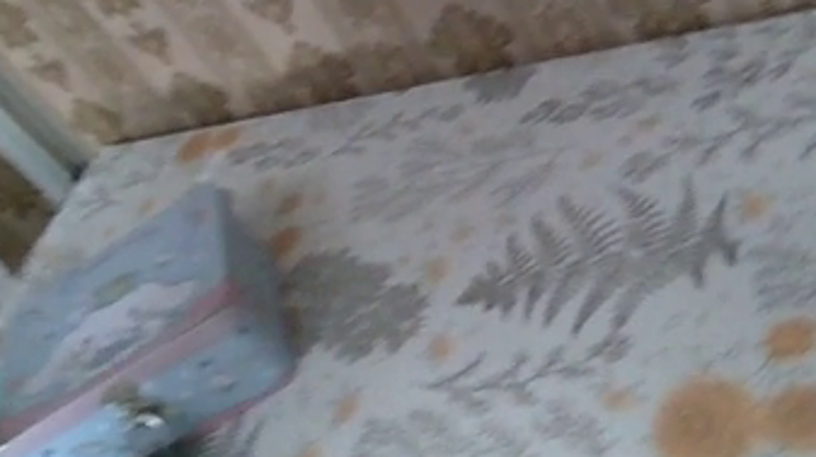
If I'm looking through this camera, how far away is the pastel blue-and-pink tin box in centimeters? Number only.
54.5
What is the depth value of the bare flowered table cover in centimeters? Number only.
48.5
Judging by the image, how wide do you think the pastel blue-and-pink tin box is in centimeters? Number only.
18.6
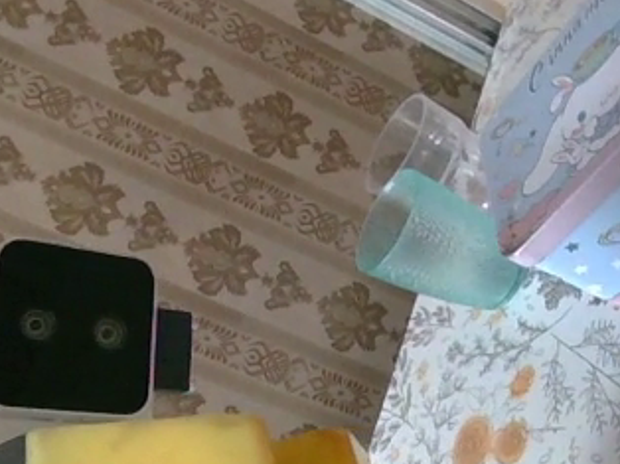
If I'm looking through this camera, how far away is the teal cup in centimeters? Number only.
48.9
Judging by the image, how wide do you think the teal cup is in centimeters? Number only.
6.8
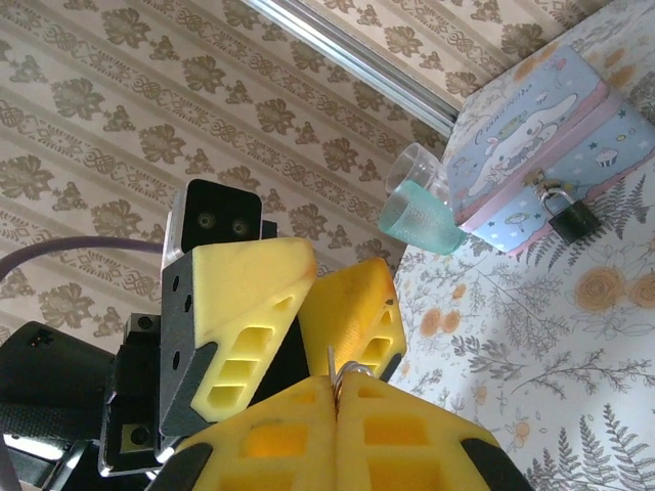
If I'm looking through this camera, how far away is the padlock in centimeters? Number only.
35.0
